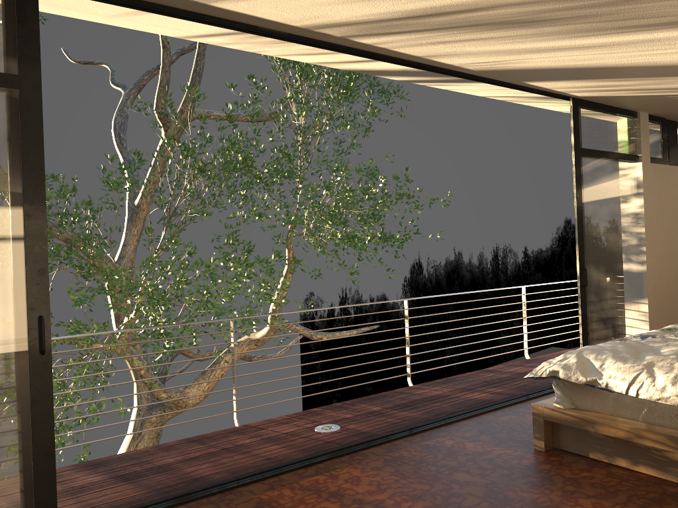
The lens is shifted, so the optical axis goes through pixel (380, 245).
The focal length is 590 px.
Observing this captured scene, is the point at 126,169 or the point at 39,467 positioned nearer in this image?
the point at 39,467

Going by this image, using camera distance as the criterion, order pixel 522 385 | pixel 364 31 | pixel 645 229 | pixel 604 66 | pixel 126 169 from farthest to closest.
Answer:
1. pixel 126 169
2. pixel 645 229
3. pixel 522 385
4. pixel 604 66
5. pixel 364 31

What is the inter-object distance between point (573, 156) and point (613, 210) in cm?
75

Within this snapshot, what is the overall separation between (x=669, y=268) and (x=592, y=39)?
3.69 meters

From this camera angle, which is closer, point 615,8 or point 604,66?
point 615,8

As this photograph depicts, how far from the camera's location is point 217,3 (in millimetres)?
2836

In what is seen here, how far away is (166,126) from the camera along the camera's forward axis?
11.2 m

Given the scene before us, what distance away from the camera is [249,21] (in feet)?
10.3

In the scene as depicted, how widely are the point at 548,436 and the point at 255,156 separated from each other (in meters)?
6.11

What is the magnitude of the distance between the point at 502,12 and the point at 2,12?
2191 mm

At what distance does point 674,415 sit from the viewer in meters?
2.93

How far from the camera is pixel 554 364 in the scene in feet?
11.2

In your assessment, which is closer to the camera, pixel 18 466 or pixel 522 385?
pixel 18 466

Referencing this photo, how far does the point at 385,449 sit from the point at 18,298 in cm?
217

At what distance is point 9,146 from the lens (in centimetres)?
251

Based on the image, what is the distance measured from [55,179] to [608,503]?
672cm

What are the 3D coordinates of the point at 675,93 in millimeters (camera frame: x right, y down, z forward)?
(2317, -1189, 4582)

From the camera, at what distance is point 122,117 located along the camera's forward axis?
13200mm

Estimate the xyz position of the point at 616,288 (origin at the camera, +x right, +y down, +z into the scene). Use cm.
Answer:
(220, 40, 543)

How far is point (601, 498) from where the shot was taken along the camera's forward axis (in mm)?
2792

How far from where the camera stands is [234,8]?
2.90m

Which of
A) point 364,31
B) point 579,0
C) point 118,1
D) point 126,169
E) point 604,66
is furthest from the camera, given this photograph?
point 126,169

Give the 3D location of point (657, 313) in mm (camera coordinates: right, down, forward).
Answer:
(2750, 675, 5807)
